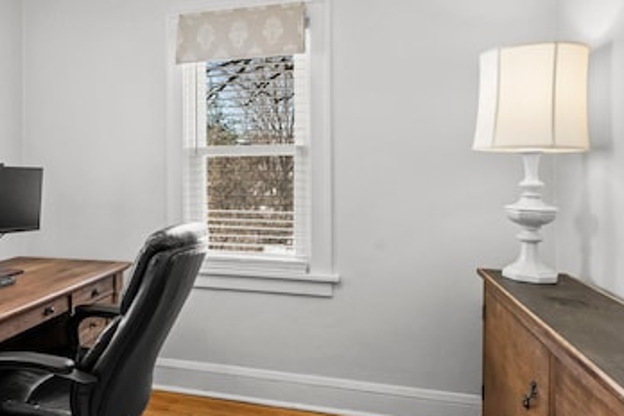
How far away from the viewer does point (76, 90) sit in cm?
297

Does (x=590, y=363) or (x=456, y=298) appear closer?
(x=590, y=363)

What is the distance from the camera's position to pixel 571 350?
4.71 feet

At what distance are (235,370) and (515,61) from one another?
6.81 feet

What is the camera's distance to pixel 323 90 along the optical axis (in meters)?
2.78

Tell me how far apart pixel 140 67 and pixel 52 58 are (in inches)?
23.8

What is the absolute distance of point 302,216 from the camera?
289 centimetres

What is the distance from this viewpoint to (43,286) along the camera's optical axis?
84.3 inches

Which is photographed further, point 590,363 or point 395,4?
point 395,4

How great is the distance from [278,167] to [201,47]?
799mm

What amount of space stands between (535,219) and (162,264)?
1463 mm

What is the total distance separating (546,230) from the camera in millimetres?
2717

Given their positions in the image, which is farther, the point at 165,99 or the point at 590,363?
the point at 165,99

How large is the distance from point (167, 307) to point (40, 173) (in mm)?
1371

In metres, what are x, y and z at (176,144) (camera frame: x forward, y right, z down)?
(2.91, -0.79, -0.37)

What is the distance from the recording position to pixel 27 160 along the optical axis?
304cm

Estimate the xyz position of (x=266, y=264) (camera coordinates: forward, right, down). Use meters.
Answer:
(2.91, -0.27, 0.31)

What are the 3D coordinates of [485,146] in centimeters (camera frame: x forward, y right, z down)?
(214, 65, -24)

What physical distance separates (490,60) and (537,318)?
3.24ft

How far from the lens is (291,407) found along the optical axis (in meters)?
2.89

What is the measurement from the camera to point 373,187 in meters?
2.79
